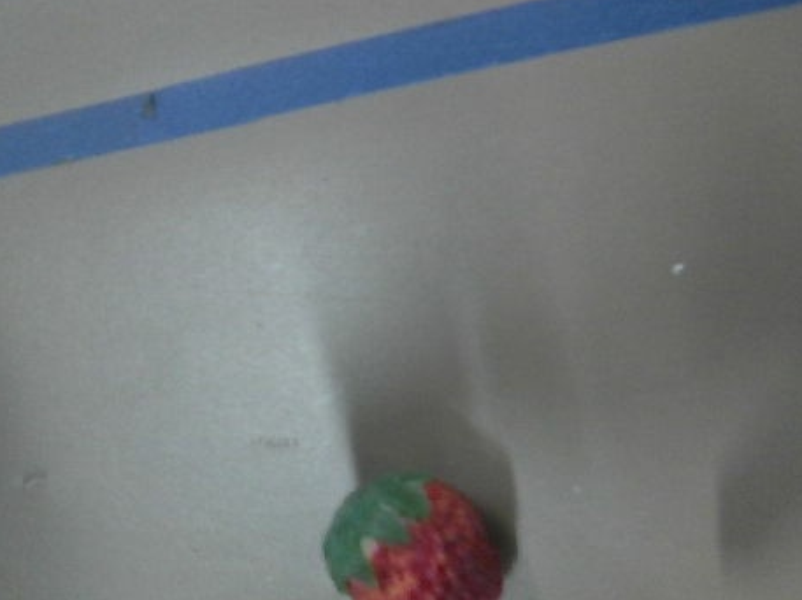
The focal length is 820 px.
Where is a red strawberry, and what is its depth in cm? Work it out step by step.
Position in the image: (409, 551)
Edge pixels: (339, 587), (481, 521)
Apparent span = √((481 − 339)² + (587 − 521)²) = 157 px
Physical span ≈ 3.2 cm
Distance from the camera = focal length × physical span / apparent span = 820 × 3.2 / 157 = 16.7 cm
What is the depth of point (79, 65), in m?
0.162
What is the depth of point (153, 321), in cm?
17.3
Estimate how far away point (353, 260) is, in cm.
16.4
